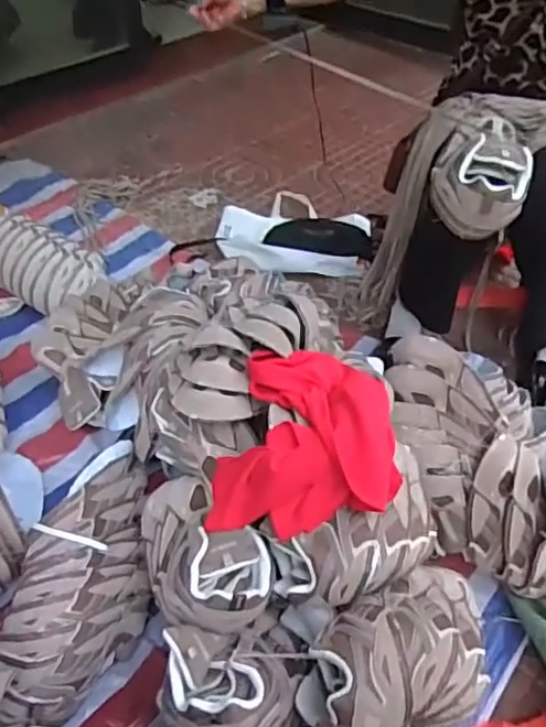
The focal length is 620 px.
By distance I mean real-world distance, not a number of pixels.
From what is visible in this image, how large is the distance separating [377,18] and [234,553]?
2.39 metres

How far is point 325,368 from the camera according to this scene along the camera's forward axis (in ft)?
2.71

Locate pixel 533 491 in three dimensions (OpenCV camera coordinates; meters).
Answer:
(0.380, 0.190, 0.911)

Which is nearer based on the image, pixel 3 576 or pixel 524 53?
pixel 3 576

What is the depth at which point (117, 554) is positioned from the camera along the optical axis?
0.89m

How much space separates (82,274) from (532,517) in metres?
1.00

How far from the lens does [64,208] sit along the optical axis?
1686 millimetres

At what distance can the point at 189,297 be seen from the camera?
3.423 ft

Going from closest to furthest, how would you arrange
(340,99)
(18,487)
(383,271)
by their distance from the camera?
(18,487) → (383,271) → (340,99)

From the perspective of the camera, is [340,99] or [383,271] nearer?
[383,271]

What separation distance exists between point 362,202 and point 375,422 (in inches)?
47.87

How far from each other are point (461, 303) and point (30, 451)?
944mm

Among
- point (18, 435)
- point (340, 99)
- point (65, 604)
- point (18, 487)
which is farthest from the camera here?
point (340, 99)

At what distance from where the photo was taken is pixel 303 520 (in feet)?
2.46

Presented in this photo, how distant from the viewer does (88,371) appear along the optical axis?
42.98 inches

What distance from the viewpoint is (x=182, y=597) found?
71.2 centimetres

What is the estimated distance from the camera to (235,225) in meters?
1.64

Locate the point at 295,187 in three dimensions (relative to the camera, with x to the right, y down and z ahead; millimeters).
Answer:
(62, -510, 1855)

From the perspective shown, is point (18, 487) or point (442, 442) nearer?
point (442, 442)

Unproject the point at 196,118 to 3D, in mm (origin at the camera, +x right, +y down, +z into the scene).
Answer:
(-269, -852, 2219)

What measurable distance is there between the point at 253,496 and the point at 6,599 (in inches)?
17.28

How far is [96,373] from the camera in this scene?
3.603ft

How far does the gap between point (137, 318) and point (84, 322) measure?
0.17 meters
